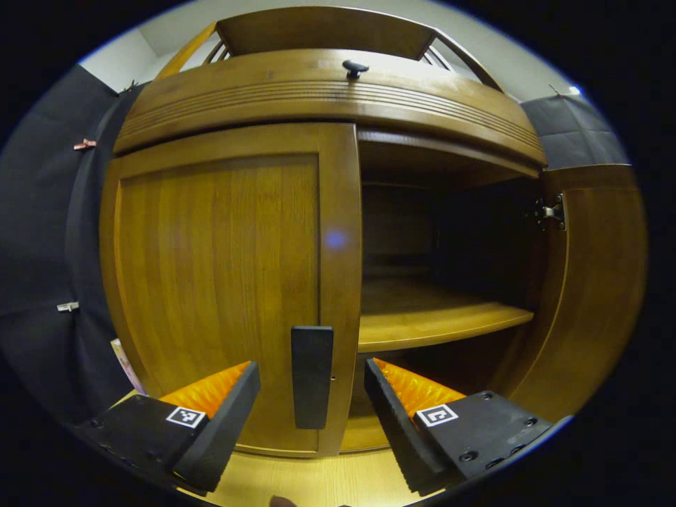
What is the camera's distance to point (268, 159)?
6.67 inches

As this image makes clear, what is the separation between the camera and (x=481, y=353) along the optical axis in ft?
1.05

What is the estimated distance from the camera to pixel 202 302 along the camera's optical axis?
0.17 metres

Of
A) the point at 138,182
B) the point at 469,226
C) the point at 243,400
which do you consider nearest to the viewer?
the point at 243,400

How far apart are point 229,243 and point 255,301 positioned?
61mm

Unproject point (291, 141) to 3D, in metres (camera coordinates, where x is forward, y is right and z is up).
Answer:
(0.168, -0.037, 0.110)

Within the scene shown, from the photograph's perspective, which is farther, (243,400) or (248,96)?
(248,96)

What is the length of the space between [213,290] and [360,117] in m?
0.22

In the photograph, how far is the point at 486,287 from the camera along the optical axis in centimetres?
34.2

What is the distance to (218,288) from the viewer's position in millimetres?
176

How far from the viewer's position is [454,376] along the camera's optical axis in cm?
39.1

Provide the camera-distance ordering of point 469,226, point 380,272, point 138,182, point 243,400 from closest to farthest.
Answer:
point 243,400 → point 138,182 → point 469,226 → point 380,272

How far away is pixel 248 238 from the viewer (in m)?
0.17

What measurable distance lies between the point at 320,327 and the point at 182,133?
9.54 inches

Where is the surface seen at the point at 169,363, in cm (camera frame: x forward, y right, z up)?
(17.4, -18.8, -14.5)

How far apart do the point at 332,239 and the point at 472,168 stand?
25.1 cm

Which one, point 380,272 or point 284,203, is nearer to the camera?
point 284,203

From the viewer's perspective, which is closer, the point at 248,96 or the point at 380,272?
the point at 248,96

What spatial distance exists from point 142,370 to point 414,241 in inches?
24.85

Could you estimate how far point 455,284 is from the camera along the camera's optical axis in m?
0.44

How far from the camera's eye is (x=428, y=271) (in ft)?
1.86

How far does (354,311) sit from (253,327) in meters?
0.09

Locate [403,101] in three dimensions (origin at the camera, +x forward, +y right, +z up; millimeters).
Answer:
(173, 73, 175)
